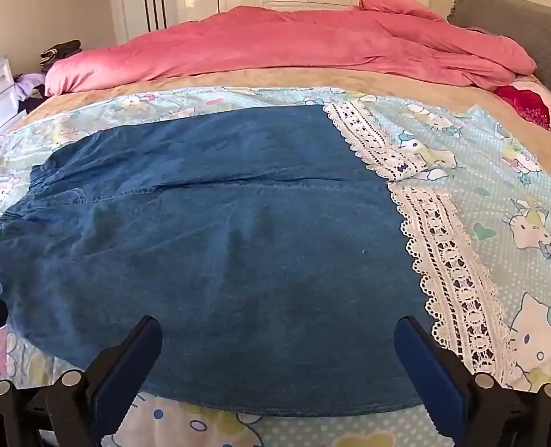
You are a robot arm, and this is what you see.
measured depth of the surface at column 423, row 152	32.5 centimetres.
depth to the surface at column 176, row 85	59.4 centimetres.
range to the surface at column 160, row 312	17.2 centimetres.
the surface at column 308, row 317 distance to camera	17.0 centimetres.
